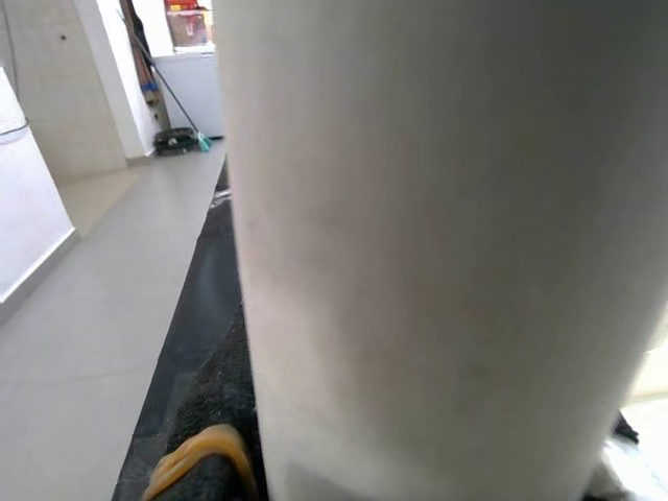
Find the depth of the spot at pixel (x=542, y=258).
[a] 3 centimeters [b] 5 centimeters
b
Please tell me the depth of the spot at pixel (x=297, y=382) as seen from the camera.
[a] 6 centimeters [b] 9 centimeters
a
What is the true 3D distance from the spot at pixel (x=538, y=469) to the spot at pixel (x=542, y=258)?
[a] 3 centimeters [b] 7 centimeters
a
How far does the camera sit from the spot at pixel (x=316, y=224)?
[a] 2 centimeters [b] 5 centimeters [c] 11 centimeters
b
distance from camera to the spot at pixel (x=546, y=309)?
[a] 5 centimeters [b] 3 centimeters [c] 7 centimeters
a
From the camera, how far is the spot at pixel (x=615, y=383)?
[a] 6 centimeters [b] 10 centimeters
a
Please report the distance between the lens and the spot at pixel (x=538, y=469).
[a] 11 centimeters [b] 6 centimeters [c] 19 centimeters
b
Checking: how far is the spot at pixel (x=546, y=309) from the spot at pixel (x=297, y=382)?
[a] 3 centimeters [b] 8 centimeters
a
